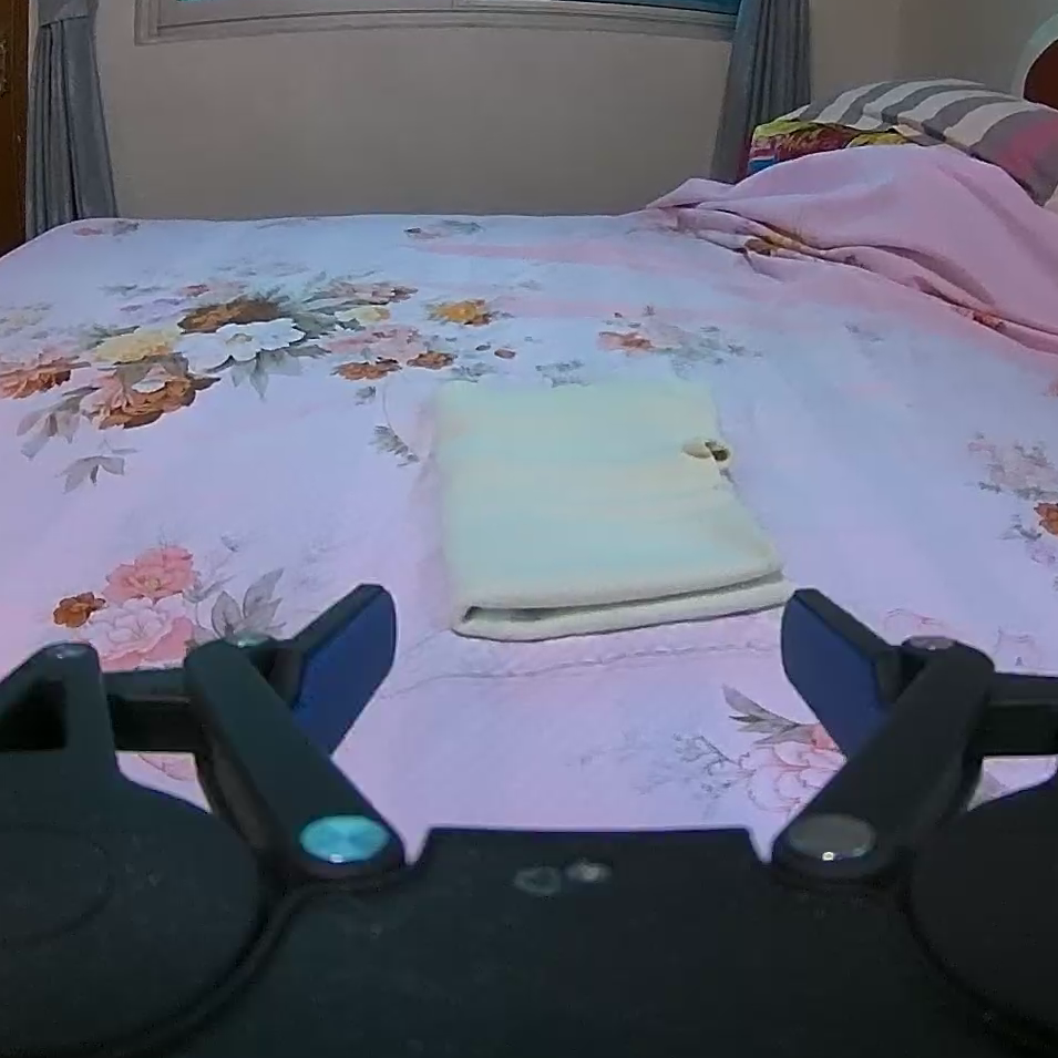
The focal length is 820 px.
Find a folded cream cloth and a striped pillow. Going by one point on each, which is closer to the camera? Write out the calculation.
Folded cream cloth: pixel (596, 504), depth ~ 48.1 cm
Striped pillow: pixel (1034, 144), depth ~ 97.6 cm
Compare the depths: 48.1 < 97.6
Closer to the camera: folded cream cloth
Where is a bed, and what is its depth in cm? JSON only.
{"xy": [59, 454], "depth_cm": 52.5}
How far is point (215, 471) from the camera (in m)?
0.522
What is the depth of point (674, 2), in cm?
199.9
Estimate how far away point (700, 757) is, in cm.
33.2
